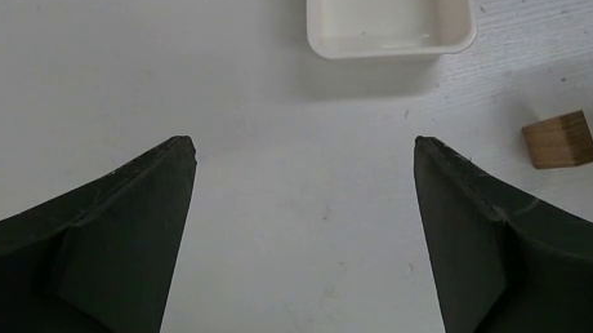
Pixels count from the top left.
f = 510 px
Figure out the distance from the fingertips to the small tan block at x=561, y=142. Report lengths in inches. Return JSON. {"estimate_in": 7.8}
